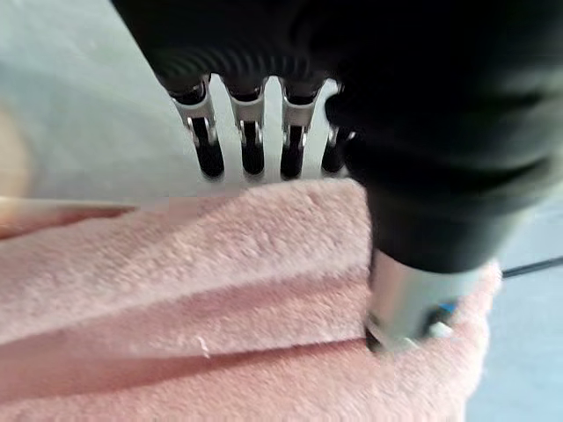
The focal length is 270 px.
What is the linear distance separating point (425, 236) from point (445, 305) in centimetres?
2.9

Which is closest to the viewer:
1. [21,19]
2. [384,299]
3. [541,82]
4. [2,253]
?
[541,82]

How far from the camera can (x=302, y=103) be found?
11.6 centimetres

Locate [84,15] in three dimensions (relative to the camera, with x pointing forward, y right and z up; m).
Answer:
(0.140, -0.105, 0.109)

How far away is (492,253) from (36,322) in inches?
6.14

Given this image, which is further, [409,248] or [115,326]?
[115,326]

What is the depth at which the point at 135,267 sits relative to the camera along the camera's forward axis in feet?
0.340

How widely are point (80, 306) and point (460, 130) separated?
133mm

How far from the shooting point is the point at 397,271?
0.244 feet

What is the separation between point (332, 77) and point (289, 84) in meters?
0.045

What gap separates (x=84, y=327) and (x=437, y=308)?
0.423 feet

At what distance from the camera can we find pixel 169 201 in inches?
4.11

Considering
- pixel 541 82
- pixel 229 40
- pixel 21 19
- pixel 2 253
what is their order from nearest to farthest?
1. pixel 541 82
2. pixel 229 40
3. pixel 2 253
4. pixel 21 19

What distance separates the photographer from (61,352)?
11.2 cm

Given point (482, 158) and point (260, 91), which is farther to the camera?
point (260, 91)

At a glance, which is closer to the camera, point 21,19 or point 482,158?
point 482,158

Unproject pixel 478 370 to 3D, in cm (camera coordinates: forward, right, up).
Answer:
(12.7, 8.9, -6.7)

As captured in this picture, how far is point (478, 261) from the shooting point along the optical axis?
0.067 metres

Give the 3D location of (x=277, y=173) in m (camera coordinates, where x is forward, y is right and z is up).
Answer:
(0.170, -0.006, 0.033)

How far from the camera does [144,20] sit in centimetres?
6.1

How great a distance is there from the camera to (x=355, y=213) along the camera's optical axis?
4.22 inches

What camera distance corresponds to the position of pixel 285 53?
61 mm

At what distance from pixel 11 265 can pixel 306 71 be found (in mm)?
131
